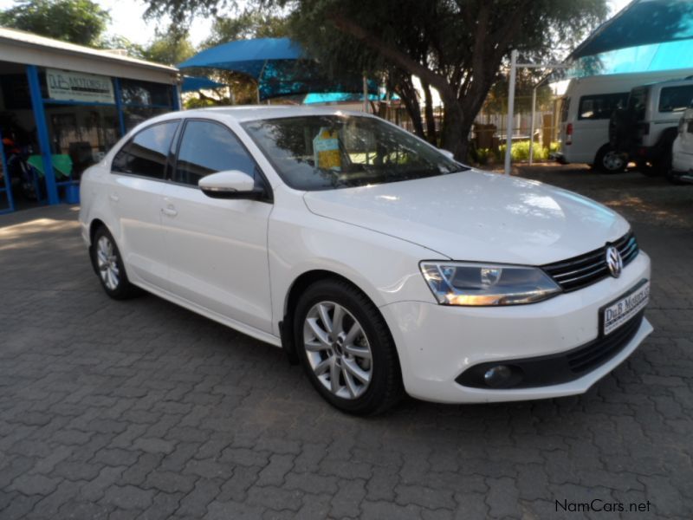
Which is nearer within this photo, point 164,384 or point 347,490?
point 347,490

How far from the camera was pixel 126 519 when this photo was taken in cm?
239

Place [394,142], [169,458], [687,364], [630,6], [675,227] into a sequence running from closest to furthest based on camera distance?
1. [169,458]
2. [687,364]
3. [394,142]
4. [675,227]
5. [630,6]

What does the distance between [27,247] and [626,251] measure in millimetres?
7610

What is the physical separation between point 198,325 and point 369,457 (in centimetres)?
230

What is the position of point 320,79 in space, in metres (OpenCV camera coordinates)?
(-0.69, -4.70, 14.69)

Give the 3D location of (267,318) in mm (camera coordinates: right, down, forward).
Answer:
(-469, 346, 3336)

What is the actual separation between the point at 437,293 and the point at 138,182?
9.65ft

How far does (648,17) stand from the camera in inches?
450

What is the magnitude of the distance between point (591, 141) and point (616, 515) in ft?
43.2

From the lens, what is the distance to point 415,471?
2607mm

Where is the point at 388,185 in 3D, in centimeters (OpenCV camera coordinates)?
(26, -46, 348)

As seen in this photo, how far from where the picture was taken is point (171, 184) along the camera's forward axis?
406 centimetres

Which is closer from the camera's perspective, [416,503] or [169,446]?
[416,503]

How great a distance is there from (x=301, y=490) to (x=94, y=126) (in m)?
12.3

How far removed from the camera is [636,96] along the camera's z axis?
1205 cm

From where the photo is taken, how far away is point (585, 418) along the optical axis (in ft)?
9.67

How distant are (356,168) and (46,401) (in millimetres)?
2405

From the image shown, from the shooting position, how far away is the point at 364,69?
11.8 meters

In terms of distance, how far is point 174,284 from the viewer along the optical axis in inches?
161

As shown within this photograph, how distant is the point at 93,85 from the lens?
11.8 meters

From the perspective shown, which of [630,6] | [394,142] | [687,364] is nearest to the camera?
[687,364]

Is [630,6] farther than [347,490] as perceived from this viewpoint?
Yes
